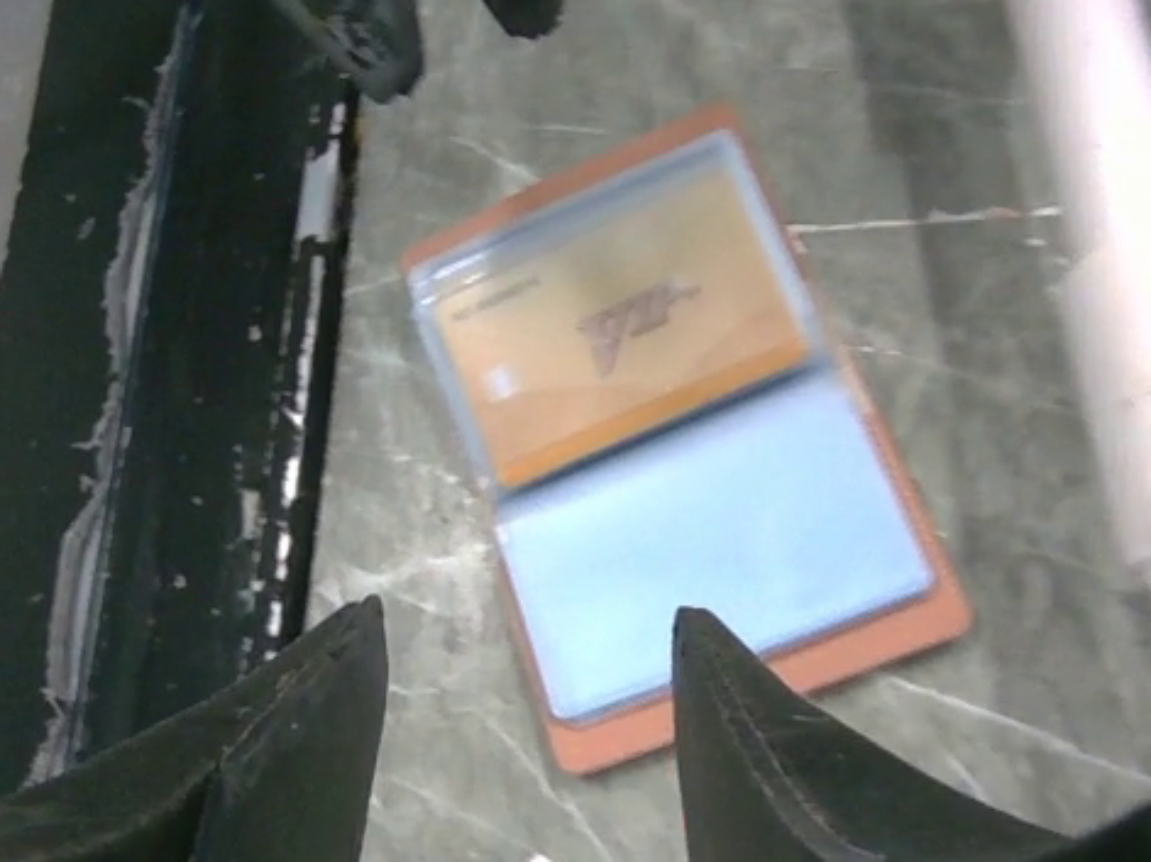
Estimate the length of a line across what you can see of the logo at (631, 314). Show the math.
True size: about 2.7 cm
Opposite edges: (591, 349), (672, 279)
Size in the image = sqrt((672 - 591)^2 + (349 - 279)^2) = 107 px
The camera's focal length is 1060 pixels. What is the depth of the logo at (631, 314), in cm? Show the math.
Distance = focal length * true size / size in the image = 1060 * 2.7 / 107 = 26.7 cm
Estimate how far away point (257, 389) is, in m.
0.319
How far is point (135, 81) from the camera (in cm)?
35.6
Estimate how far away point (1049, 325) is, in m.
0.265
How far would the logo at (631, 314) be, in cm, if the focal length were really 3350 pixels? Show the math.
Distance = focal length * true size / size in the image = 3350 * 2.7 / 107 = 84.5 cm
